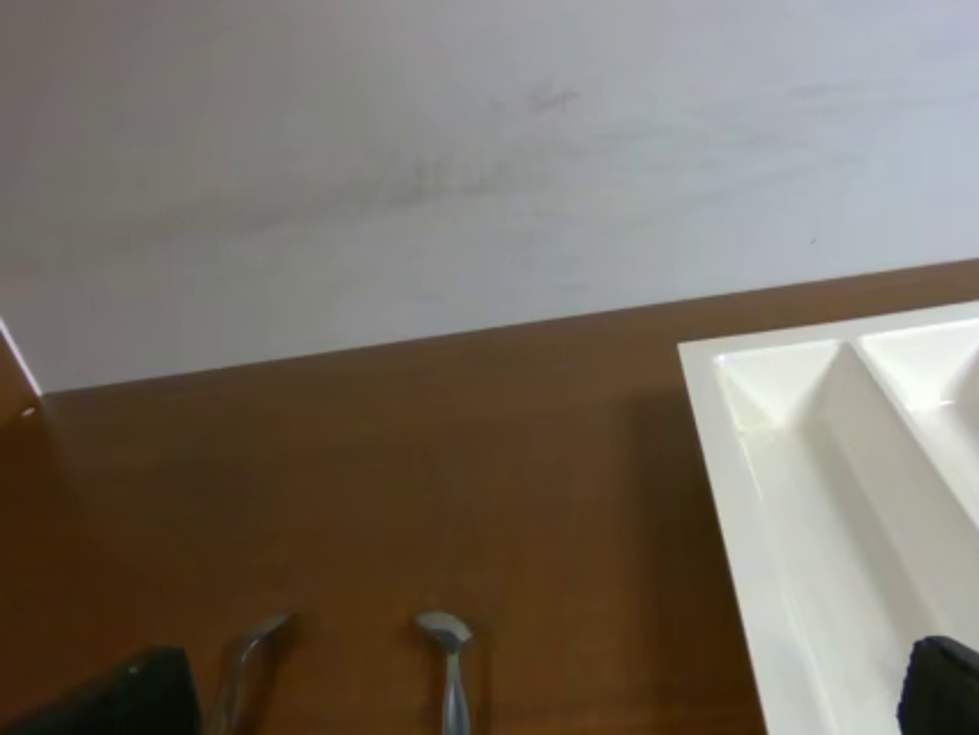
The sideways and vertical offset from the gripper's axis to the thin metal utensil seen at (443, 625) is 5.0 centimeters to the left and 15.8 centimeters down.
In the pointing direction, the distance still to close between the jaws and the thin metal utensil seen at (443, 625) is 18.8 centimeters.
